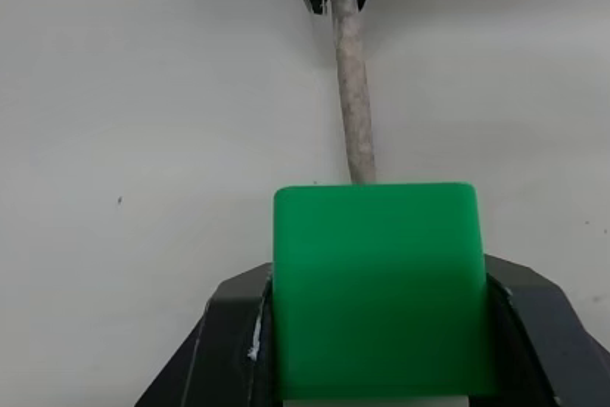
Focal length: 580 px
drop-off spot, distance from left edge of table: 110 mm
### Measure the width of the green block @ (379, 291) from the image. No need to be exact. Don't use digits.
Twenty-eight millimetres

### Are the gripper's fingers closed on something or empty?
They are closed on something, with a block held between them.

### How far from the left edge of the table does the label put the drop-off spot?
The label puts it 110 mm from the left edge of the table.

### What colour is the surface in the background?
Pale greyish white

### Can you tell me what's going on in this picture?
A dark gripper holds a smooth block above a pale surface, with a thin stick-like object just beyond it.

